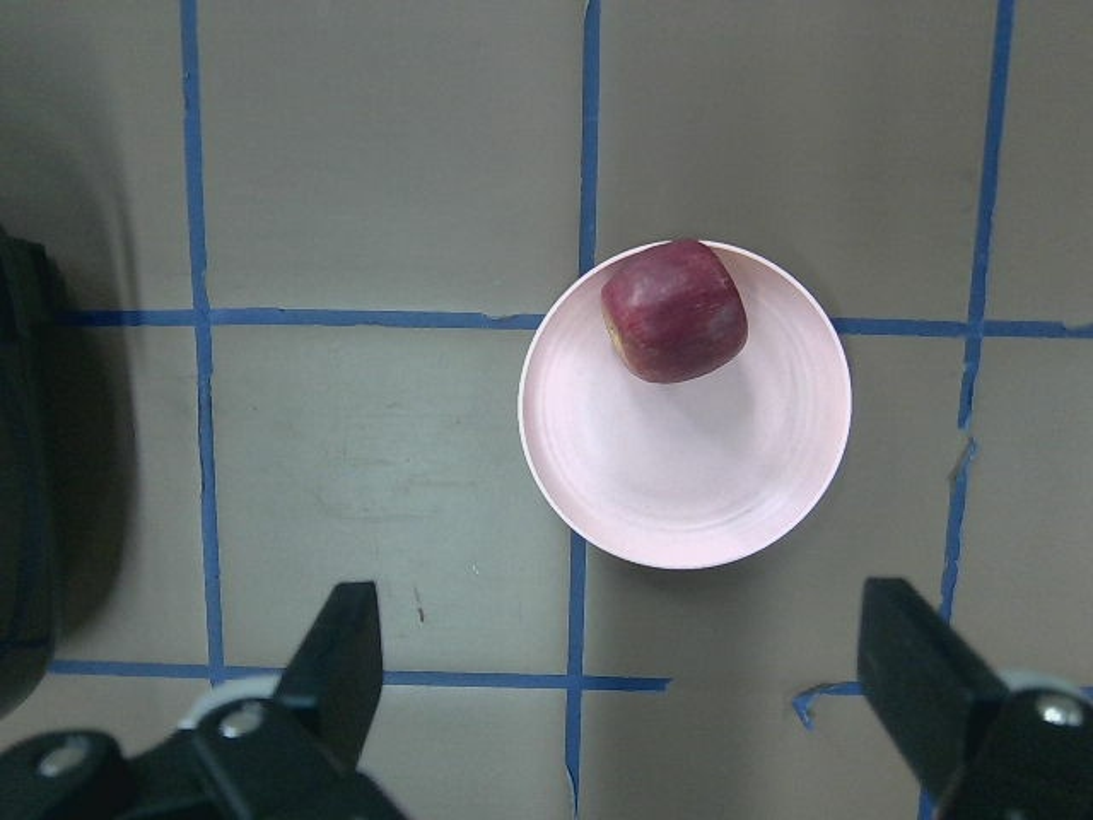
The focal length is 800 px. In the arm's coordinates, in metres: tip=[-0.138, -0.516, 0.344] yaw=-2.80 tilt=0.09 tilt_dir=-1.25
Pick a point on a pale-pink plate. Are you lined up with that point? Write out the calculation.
Pale-pink plate: at (689, 474)
Where the gripper would land: (591, 405)
Error right in the image ~ 0.061 m
Error up in the image ~ -0.045 m
Image right, in the arm's axes = (cos(yaw), sin(yaw)) = (cos(-2.80), sin(-2.80)) = (-0.942, -0.335)
Image up, in the arm's axes = (-sin(yaw), cos(yaw)) = (0.335, -0.942)
Move = error right * image right + error up * image up = 0.061 * (-0.942, -0.335) + (-0.045) * (0.335, -0.942) = (-0.073, 0.022) m
Target = tip + move = (-0.138, -0.516) + (-0.073, 0.022) = (-0.211, -0.494) m
Distance to move = sqrt((-0.073)**2 + 0.022**2) = 0.076 m
Lined up (within 0.02 m)? 0.076 >= 0.02, so no
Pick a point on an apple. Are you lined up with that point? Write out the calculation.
Apple: at (673, 308)
Where the gripper would land: (591, 405)
Error right in the image ~ 0.042 m
Error up in the image ~ 0.058 m
Image right, in the arm's axes = (cos(yaw), sin(yaw)) = (cos(-2.80), sin(-2.80)) = (-0.942, -0.335)
Image up, in the arm's axes = (-sin(yaw), cos(yaw)) = (0.335, -0.942)
Move = error right * image right + error up * image up = 0.042 * (-0.942, -0.335) + 0.058 * (0.335, -0.942) = (-0.020, -0.069) m
Target = tip + move = (-0.138, -0.516) + (-0.020, -0.069) = (-0.158, -0.585) m
Distance to move = sqrt((-0.020)**2 + (-0.069)**2) = 0.072 m
Lined up (within 0.02 m)? 0.072 >= 0.02, so no
